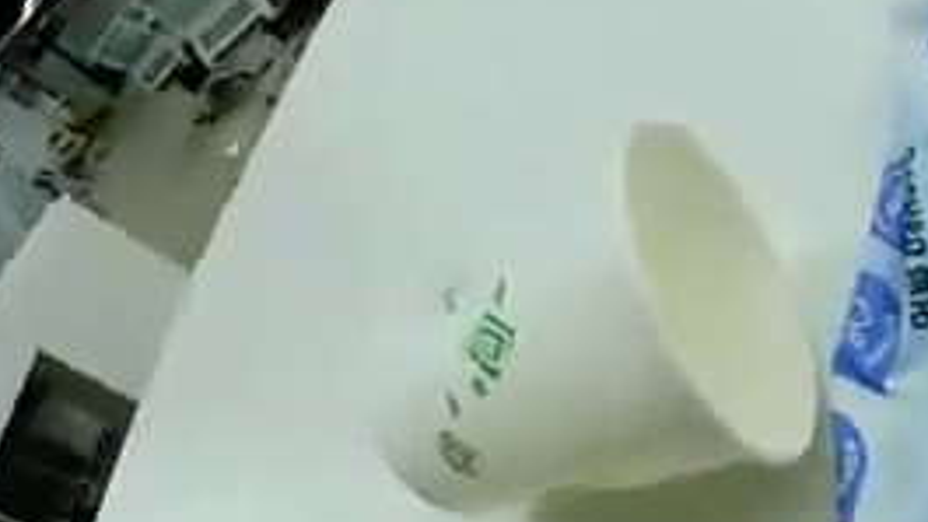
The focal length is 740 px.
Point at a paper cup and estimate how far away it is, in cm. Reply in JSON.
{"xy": [649, 359], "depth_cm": 11.3}
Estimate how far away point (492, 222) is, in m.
0.28
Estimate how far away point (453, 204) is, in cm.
30.3
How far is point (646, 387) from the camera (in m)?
0.12
